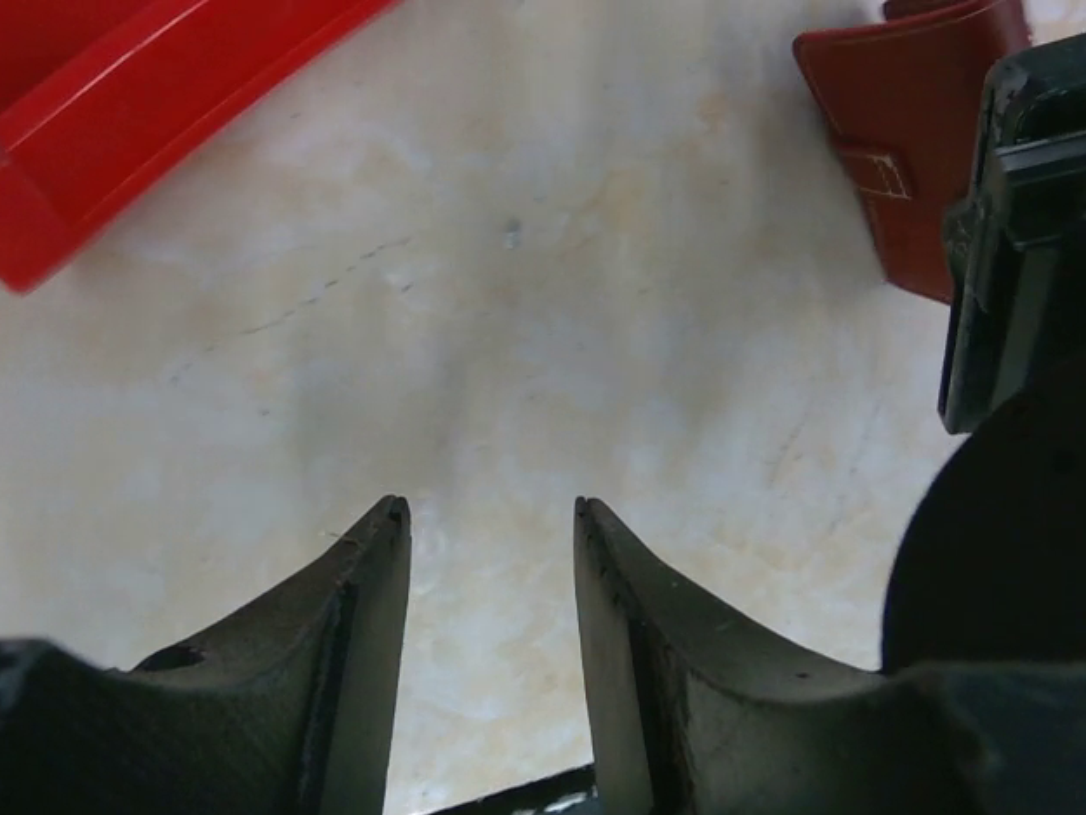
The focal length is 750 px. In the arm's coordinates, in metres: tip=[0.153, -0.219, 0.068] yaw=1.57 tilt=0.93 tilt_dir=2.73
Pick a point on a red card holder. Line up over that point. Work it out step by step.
Red card holder: pixel (893, 73)
Where the gripper would land: (489, 514)
Error right in the image ~ 0.144 m
Error up in the image ~ 0.119 m
Image right, in the arm's axes = (cos(yaw), sin(yaw)) = (cos(1.57), sin(1.57)) = (0.001, 1.000)
Image up, in the arm's axes = (-sin(yaw), cos(yaw)) = (-1.000, 0.001)
Move = error right * image right + error up * image up = 0.144 * (0.001, 1.000) + 0.119 * (-1.000, 0.001) = (-0.119, 0.144) m
New position = tip + move = (0.153, -0.219) + (-0.119, 0.144) = (0.034, -0.075) m
Distance to move = sqrt((-0.119)**2 + 0.144**2) = 0.187 m
Lined up before moving (within 0.02 m)? 0.187 >= 0.02, so no
